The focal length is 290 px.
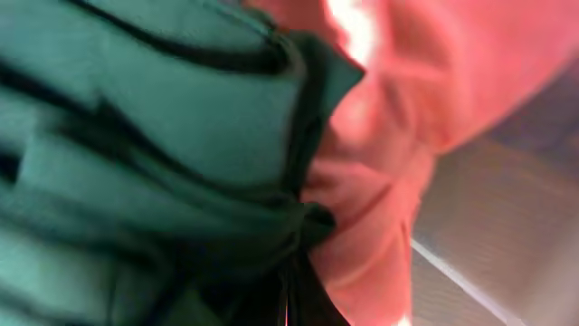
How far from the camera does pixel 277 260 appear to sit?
81 mm

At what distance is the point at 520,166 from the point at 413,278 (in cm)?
9.3

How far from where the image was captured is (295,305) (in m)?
0.059

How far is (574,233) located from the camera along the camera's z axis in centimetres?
18.4

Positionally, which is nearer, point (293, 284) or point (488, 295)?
point (293, 284)

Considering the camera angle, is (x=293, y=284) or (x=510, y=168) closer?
(x=293, y=284)

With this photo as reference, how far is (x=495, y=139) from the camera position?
16.7 cm

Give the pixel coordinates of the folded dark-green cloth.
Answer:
(136, 136)

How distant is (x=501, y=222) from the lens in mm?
181

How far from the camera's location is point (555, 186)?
0.582 ft

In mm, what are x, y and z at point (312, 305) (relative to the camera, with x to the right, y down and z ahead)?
(5, 29, 59)

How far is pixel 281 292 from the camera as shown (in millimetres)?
64

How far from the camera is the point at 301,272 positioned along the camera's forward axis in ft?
0.244

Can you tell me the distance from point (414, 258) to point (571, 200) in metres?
0.102

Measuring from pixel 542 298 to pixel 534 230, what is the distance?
1.89 inches

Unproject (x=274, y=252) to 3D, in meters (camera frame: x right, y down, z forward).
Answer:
(-0.004, 0.027, 0.087)

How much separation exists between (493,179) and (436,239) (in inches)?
1.93

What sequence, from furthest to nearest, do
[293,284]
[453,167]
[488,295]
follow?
[488,295], [453,167], [293,284]
